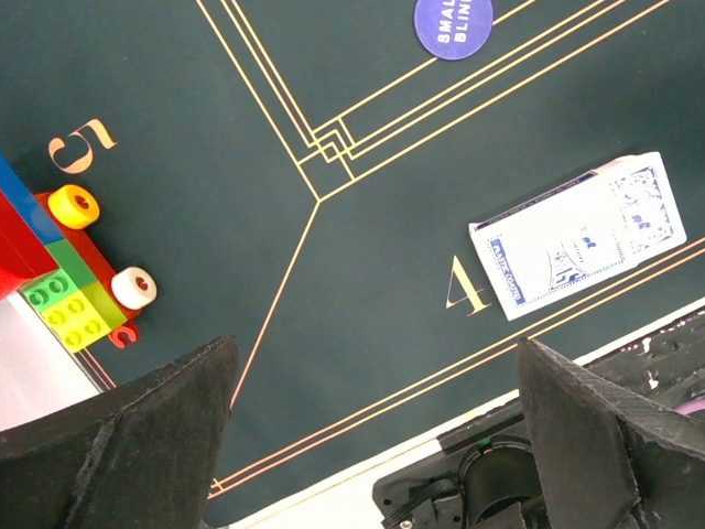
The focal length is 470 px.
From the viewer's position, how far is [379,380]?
351 mm

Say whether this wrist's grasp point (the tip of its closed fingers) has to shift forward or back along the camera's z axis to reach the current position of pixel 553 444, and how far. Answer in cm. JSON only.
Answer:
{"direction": "back", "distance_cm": 4.0}

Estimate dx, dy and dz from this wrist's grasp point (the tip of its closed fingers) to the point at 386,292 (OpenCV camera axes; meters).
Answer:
(0.017, -0.006, 0.185)

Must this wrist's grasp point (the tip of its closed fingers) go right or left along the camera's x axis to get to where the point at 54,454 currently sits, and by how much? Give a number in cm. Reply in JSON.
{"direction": "left", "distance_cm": 5.0}

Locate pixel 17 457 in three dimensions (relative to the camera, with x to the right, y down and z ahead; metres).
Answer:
(-0.044, 0.026, 0.067)

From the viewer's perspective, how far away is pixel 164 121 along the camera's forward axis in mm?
321

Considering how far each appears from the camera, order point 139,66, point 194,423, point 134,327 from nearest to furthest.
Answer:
point 194,423 < point 139,66 < point 134,327

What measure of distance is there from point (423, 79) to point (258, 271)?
0.556 ft

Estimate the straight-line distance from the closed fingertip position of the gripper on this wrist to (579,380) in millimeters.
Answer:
65

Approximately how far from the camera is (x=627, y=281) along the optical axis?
31.0 centimetres

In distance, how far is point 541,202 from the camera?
0.938 ft

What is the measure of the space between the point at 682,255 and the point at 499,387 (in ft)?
0.517

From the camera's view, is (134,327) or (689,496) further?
(134,327)

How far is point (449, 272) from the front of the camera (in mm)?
324

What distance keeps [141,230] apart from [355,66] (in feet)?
0.602

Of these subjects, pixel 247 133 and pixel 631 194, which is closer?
pixel 631 194

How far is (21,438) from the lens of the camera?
0.260 ft

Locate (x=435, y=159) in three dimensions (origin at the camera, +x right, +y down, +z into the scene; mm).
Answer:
(55, -69, 305)

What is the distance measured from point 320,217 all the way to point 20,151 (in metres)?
0.204

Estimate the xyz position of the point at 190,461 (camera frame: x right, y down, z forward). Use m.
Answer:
(-0.038, 0.047, 0.116)

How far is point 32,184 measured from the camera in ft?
1.126

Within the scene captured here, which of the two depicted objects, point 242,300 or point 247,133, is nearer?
point 247,133

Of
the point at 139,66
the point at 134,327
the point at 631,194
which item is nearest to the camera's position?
the point at 631,194

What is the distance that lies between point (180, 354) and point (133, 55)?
205mm

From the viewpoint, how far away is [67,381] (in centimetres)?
38.7

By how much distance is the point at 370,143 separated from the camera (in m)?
0.308

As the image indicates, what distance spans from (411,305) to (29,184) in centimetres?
27.4
